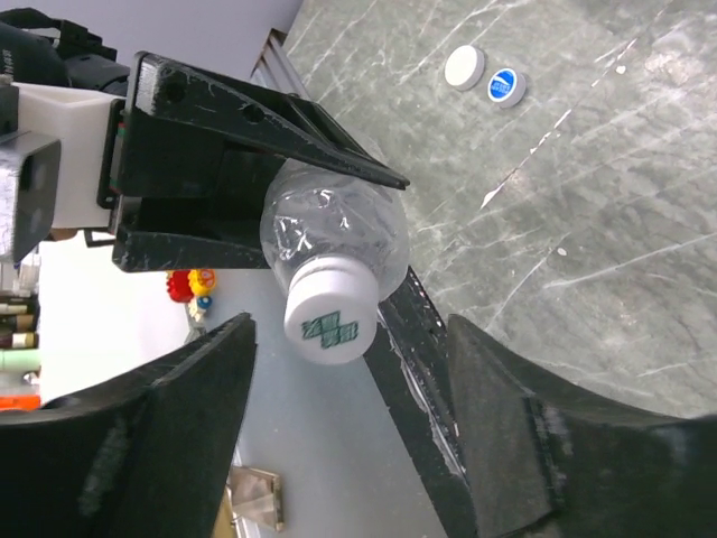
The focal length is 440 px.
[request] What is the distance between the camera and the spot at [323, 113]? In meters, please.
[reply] Approximately 0.240 meters
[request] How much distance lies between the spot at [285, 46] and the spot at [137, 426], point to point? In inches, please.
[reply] Approximately 30.4 inches
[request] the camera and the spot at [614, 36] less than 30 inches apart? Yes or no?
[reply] Yes
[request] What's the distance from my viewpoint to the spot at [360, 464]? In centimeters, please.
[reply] Approximately 51.4 centimeters
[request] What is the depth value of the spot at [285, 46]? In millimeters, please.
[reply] Approximately 727 millimeters
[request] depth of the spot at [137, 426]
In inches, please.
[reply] Approximately 2.8 inches
